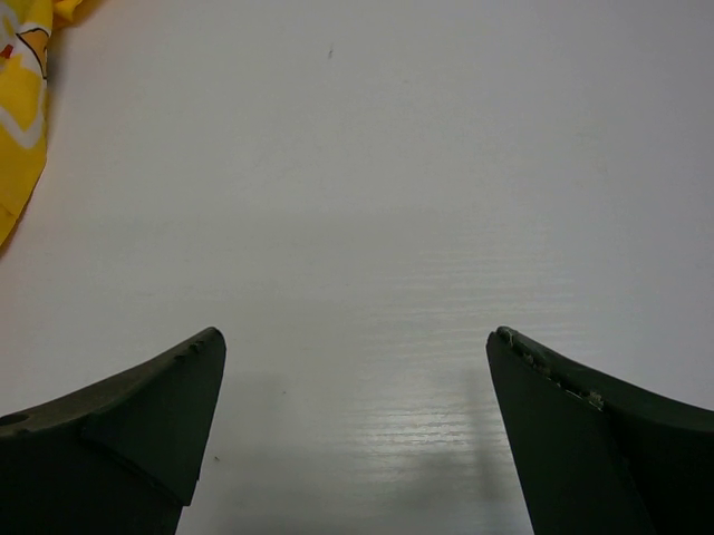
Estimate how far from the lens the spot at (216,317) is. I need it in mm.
214
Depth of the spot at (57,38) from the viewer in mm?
324
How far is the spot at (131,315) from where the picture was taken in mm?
220
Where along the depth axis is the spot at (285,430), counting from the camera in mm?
188
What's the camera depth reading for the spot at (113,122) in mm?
280
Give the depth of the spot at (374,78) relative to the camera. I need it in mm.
271
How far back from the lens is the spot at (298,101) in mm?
269
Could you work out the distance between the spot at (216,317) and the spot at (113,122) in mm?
163
